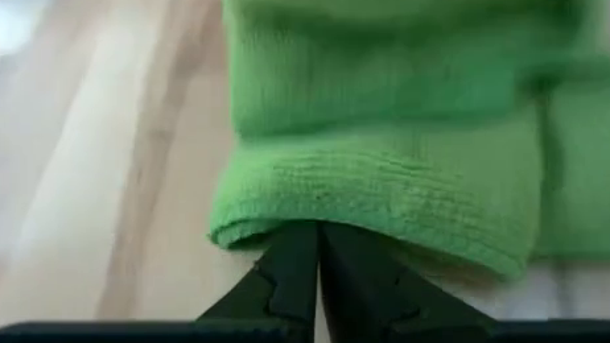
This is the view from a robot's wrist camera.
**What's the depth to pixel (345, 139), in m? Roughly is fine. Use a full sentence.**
Pixel (345, 139) is at a depth of 0.11m.

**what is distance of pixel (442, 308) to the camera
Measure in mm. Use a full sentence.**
From the viewpoint of this photo, pixel (442, 308) is 63mm away.

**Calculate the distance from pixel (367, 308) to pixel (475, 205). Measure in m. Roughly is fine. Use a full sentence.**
In the real scene, pixel (367, 308) and pixel (475, 205) are separated by 0.04m, point to point.

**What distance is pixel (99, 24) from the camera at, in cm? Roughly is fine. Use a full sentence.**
Pixel (99, 24) has a depth from the camera of 20cm.

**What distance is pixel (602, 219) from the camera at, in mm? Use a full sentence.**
Looking through the camera, pixel (602, 219) is about 103mm away.

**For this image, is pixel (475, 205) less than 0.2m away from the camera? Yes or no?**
yes

